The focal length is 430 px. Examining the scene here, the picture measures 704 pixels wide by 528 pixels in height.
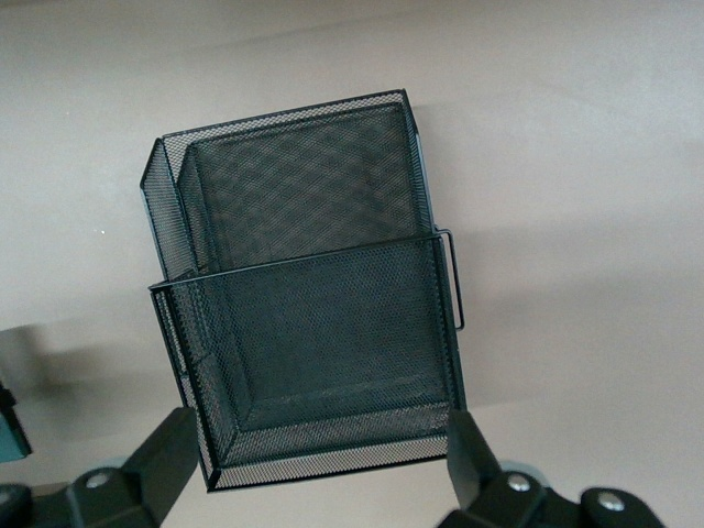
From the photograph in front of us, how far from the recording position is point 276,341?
514 mm

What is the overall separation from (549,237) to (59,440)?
2.188ft

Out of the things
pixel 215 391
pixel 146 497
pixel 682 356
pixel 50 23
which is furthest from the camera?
pixel 682 356

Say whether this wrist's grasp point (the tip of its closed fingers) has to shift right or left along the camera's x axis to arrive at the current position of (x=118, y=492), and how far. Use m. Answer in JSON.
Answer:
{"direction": "left", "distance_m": 0.046}

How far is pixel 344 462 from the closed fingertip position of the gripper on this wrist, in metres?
0.26

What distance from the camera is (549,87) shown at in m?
0.46

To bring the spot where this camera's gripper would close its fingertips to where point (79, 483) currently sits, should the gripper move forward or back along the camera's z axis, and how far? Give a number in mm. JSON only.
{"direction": "back", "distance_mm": 60}

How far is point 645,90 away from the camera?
45.9cm

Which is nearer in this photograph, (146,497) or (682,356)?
(146,497)

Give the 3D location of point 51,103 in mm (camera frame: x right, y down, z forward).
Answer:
(-343, -183, 477)

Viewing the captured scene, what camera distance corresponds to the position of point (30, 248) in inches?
19.95

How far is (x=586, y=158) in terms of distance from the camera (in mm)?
472

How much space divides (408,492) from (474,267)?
1.001 feet

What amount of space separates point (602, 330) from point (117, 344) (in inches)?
23.33

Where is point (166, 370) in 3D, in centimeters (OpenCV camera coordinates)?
(-23.5, 13.1, 52.9)

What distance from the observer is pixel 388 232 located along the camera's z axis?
19.38 inches

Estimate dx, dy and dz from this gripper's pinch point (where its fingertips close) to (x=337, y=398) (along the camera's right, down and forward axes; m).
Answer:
(-0.011, 0.103, 0.355)

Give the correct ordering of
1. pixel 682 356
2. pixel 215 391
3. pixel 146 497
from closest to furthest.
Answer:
pixel 146 497, pixel 215 391, pixel 682 356

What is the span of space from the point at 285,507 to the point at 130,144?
1.617 ft

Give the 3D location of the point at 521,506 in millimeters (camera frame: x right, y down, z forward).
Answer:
(38, 55, 96)

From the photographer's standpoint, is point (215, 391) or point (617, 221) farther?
point (617, 221)

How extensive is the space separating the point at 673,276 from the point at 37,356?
0.78 m

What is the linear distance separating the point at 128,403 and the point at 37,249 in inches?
8.59

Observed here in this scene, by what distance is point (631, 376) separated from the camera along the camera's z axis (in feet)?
1.69

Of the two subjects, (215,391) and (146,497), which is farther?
(215,391)

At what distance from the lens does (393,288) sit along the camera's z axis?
1.639 ft

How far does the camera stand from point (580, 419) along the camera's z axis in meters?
0.53
